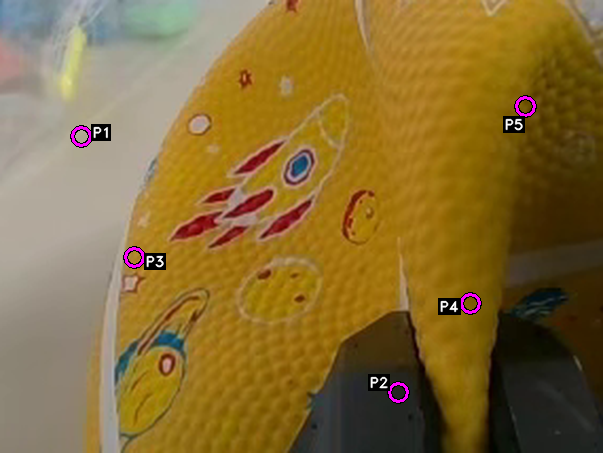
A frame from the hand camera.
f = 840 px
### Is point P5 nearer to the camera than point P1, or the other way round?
Point P5.

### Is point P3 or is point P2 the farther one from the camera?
Point P3.

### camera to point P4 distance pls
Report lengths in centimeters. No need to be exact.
Around 7 cm.

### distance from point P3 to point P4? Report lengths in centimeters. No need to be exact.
Around 9 cm.

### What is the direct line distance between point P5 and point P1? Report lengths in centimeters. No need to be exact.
Around 28 cm.

